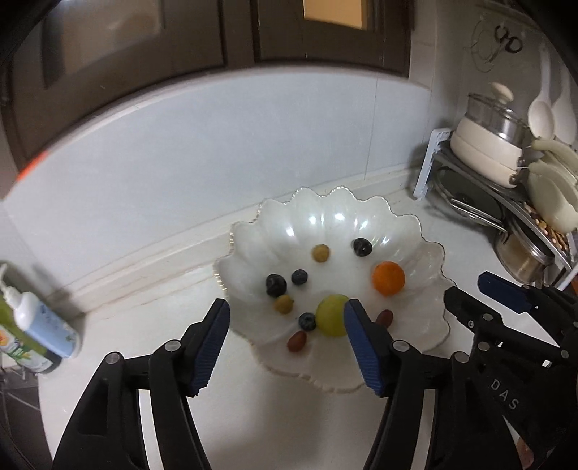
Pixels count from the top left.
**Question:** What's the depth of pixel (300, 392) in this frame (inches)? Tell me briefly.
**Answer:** Somewhere near 8.1 in.

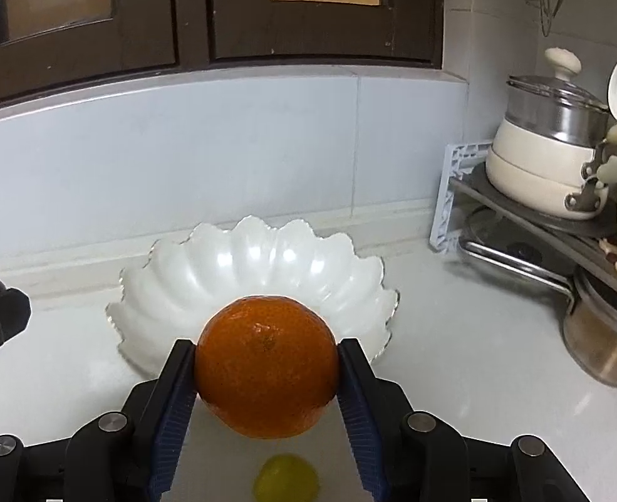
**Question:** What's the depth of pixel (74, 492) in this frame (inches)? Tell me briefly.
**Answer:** Somewhere near 1.9 in.

